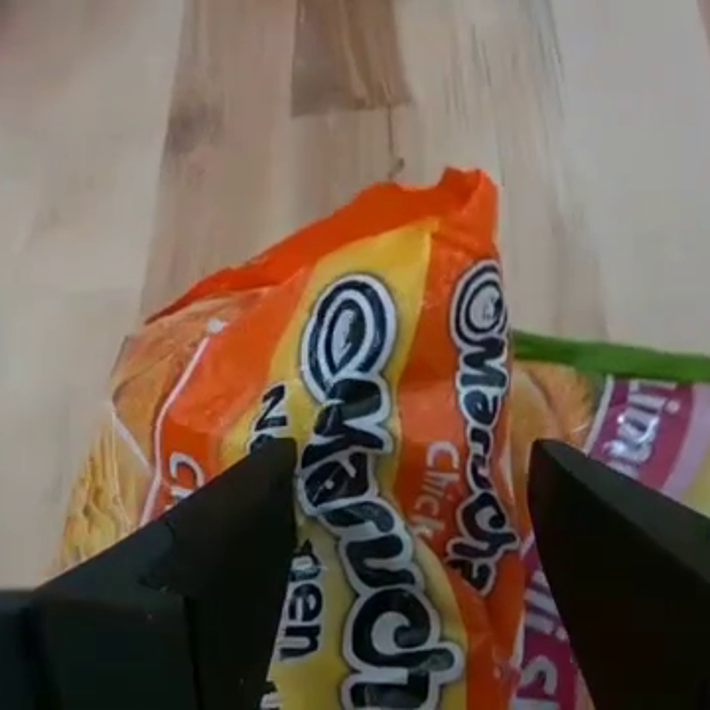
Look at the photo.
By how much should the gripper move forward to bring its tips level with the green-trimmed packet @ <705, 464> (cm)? 1.0
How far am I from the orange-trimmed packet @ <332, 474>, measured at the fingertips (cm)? 1.6
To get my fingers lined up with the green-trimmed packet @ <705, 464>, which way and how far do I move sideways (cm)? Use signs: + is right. 5.5
